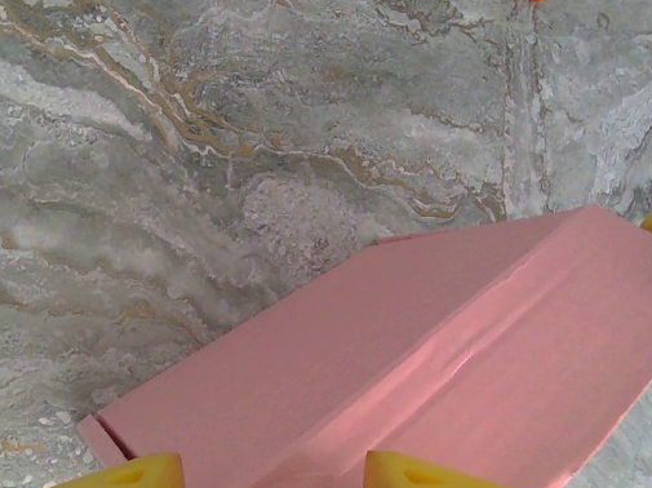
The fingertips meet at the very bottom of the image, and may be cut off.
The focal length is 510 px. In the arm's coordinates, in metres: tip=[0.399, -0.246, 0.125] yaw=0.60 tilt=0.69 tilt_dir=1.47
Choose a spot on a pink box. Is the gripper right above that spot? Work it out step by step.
Pink box: pixel (486, 351)
Spot straight below the gripper: (264, 477)
Offset right in the picture ≈ 0.056 m
Offset up in the picture ≈ 0.022 m
Picture right, in the arm's axes = (cos(yaw), sin(yaw)) = (cos(0.60), sin(0.60)) = (0.825, 0.565)
Picture up, in the arm's axes = (-sin(yaw), cos(yaw)) = (-0.565, 0.825)
Move = offset right × picture right + offset up × picture up = 0.056 × (0.825, 0.565) + 0.022 × (-0.565, 0.825) = (0.034, 0.050) m
New position = tip + move = (0.399, -0.246) + (0.034, 0.050) = (0.433, -0.196) m
Distance to move = √(0.034² + 0.050²) = 0.060 m
Lined up (within 0.02 m)? 0.060 ≥ 0.02, so no
